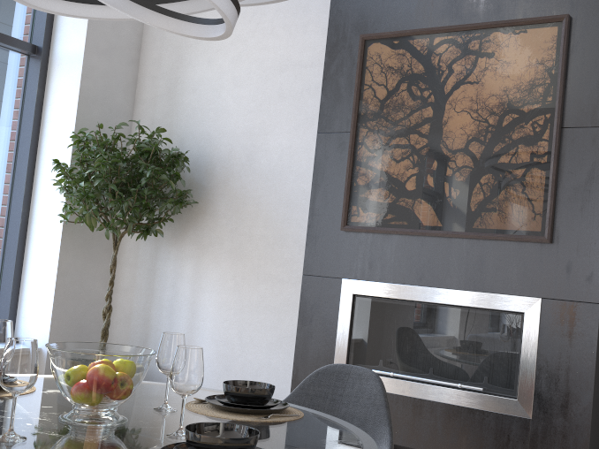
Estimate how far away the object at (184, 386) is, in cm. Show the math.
Edge pixels: (191, 346), (178, 441)
Real size ≈ 23.7 cm
Size in pixels = √((191 − 178)² + (441 − 346)²) = 96 px
Focal length ≈ 780 px
Depth = focal length × real size / size in pixels = 780 × 23.7 / 96 = 192.6 cm
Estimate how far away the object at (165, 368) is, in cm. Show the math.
Edge pixels: (173, 332), (161, 413)
Real size ≈ 23.6 cm
Size in pixels = √((173 − 161)² + (413 − 332)²) = 82 px
Depth = focal length × real size / size in pixels = 780 × 23.6 / 82 = 224.5 cm
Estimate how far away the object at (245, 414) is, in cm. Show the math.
Edge pixels: (186, 407), (303, 415)
Real size ≈ 35.7 cm
Size in pixels = √((303 − 186)² + (415 − 407)²) = 117 px
Depth = focal length × real size / size in pixels = 780 × 35.7 / 117 = 238.0 cm
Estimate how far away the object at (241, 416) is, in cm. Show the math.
Edge pixels: (186, 408), (303, 416)
Real size ≈ 35.7 cm
Size in pixels = √((303 − 186)² + (416 − 408)²) = 117 px
Depth = focal length × real size / size in pixels = 780 × 35.7 / 117 = 238.0 cm
